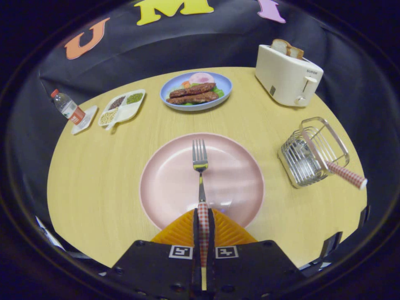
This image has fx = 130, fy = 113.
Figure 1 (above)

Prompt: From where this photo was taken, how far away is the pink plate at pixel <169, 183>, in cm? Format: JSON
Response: {"result_cm": 21.8}

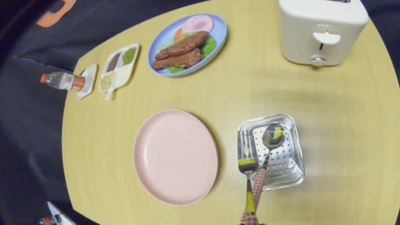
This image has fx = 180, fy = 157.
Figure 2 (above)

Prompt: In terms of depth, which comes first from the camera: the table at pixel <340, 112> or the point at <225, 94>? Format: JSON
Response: {"result": "table at pixel <340, 112>"}

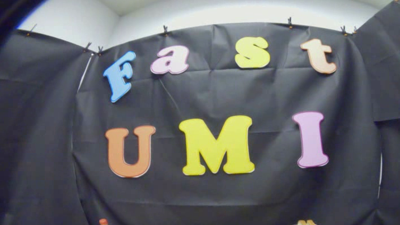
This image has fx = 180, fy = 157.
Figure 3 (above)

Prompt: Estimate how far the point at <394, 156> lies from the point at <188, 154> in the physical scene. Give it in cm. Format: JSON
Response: {"result_cm": 104.2}

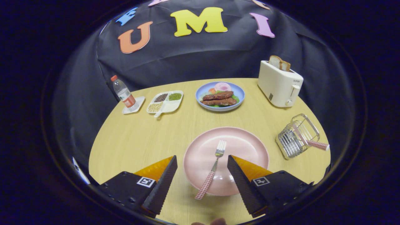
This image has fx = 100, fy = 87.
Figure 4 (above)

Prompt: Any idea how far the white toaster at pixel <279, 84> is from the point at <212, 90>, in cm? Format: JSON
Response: {"result_cm": 29.2}

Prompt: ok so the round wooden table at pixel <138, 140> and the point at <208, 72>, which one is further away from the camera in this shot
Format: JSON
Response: {"result": "point at <208, 72>"}

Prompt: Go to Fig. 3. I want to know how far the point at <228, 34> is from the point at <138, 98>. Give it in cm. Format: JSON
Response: {"result_cm": 66.7}

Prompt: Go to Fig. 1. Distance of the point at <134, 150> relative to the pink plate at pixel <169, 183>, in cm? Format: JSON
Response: {"result_cm": 12.4}

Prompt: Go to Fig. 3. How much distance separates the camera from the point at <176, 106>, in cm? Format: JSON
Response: {"result_cm": 92.8}

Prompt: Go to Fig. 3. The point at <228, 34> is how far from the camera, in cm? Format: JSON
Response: {"result_cm": 101.8}

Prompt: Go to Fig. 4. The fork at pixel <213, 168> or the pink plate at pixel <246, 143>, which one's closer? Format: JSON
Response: {"result": "fork"}

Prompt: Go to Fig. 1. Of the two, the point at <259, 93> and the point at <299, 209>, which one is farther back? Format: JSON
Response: {"result": "point at <259, 93>"}

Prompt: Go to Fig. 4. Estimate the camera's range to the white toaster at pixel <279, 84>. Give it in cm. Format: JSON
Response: {"result_cm": 26.4}

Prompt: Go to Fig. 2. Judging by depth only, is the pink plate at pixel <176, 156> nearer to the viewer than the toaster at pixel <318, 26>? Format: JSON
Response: {"result": false}

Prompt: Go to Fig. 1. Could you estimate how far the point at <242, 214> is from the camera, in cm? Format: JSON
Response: {"result_cm": 17.5}

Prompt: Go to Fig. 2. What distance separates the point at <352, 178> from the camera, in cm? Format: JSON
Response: {"result_cm": 21.0}

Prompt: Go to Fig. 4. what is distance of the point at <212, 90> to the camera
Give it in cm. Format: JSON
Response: {"result_cm": 44.4}

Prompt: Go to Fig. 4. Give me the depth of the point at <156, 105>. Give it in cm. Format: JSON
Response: {"result_cm": 40.3}

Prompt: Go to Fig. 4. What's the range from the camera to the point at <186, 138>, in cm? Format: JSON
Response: {"result_cm": 28.6}

